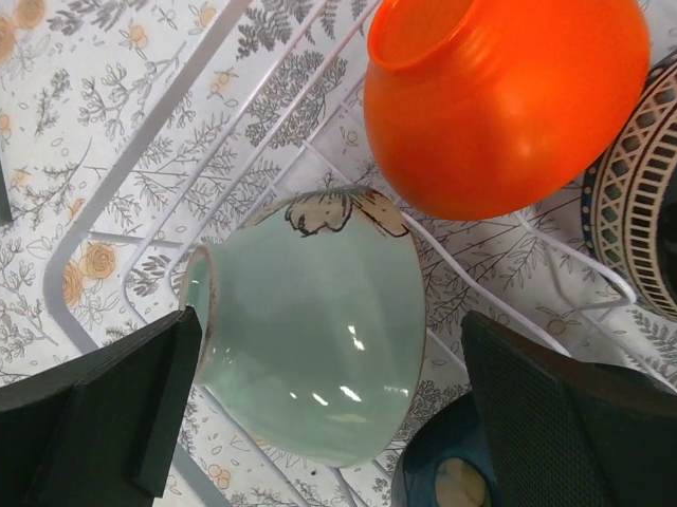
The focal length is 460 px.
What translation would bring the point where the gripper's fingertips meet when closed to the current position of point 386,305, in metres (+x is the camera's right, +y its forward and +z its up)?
(0.020, 0.002, 0.003)

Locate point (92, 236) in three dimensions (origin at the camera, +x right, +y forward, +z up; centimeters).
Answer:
(-17.9, 32.7, 1.3)

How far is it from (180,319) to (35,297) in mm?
283

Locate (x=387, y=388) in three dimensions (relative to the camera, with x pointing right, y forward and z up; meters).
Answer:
(0.016, 0.151, -0.045)

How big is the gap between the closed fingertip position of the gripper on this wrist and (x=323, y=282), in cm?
1.1

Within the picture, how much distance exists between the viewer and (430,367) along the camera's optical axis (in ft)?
0.842

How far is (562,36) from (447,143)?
46 millimetres

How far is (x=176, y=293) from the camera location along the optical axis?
306 millimetres

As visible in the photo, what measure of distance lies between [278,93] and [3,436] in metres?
0.255

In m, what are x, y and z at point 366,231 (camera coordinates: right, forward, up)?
(0.010, 0.160, 0.008)

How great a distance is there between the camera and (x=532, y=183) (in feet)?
0.519

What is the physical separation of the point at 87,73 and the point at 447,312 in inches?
11.96

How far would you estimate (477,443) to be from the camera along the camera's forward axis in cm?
14.4

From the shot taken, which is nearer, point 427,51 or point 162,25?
point 427,51

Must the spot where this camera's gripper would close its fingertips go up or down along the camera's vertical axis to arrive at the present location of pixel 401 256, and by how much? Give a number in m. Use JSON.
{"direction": "up", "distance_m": 0.019}

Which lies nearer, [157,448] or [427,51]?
[157,448]

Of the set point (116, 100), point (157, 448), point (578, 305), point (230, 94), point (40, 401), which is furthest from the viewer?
point (116, 100)

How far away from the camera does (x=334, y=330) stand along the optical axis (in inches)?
5.91

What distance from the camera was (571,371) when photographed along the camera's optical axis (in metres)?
0.091

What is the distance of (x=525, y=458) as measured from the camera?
99 millimetres

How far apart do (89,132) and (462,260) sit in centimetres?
27.7

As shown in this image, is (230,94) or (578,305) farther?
(230,94)

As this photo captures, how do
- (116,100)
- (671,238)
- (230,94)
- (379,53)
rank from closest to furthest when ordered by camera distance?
1. (671,238)
2. (379,53)
3. (230,94)
4. (116,100)

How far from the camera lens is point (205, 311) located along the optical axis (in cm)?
15.8

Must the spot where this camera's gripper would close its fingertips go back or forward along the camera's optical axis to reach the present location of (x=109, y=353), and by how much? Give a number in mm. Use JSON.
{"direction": "back", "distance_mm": 47}

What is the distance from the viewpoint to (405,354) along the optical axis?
150mm

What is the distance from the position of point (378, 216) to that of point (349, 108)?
0.127m
